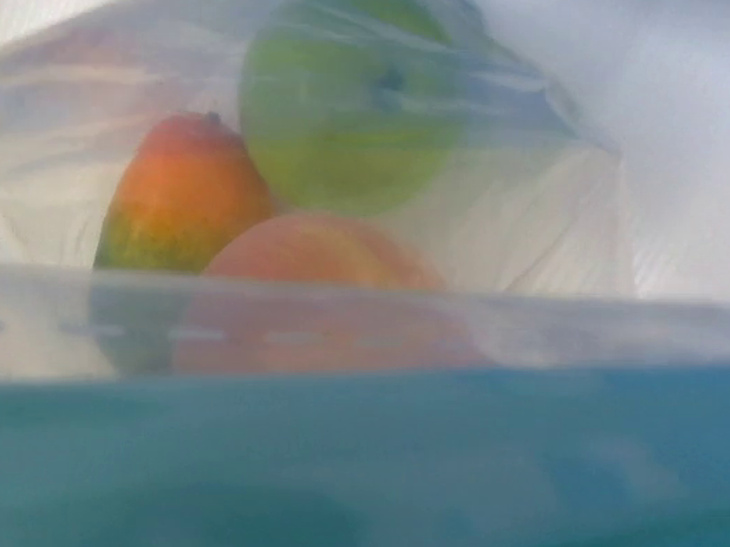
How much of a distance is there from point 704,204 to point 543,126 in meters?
0.072

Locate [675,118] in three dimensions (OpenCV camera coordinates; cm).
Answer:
(12.3, -6.1, 22.2)

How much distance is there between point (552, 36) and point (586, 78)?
0.071 ft

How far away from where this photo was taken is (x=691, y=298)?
0.756ft

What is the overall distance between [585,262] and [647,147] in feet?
0.170

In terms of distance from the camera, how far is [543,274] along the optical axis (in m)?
0.223

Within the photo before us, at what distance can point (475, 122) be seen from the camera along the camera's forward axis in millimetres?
215

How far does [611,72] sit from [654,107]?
22 mm

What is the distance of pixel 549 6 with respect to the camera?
22.1 cm

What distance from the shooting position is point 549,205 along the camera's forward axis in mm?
223

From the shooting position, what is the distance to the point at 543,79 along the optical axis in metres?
0.224

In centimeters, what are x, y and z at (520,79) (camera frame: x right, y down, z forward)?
(6.2, -7.8, 22.2)

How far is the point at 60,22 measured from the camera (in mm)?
243

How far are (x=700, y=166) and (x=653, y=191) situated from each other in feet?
0.063

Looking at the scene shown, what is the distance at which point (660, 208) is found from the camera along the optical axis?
0.227m

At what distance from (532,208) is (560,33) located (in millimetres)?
71

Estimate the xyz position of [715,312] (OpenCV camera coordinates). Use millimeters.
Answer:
(144, 16, 228)

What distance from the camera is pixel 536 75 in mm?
224
